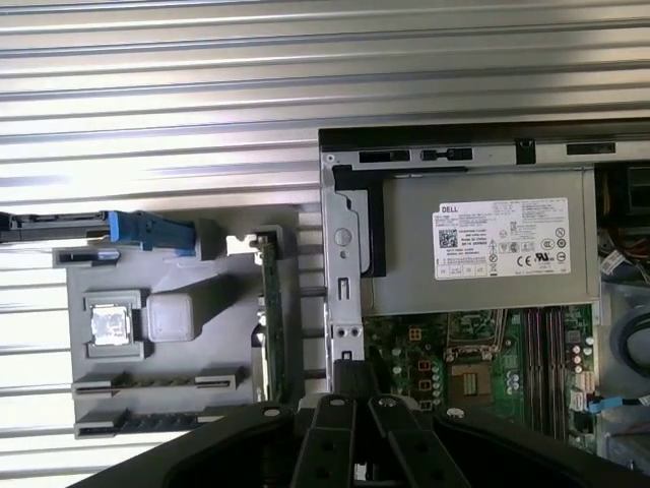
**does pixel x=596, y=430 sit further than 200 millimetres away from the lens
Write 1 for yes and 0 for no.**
1

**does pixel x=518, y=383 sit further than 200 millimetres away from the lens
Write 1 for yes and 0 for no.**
1

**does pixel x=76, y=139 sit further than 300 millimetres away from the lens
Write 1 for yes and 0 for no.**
1

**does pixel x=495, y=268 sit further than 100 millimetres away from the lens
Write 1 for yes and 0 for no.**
1

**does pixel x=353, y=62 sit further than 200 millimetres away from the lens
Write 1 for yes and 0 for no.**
1

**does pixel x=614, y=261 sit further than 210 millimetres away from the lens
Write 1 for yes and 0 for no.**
1

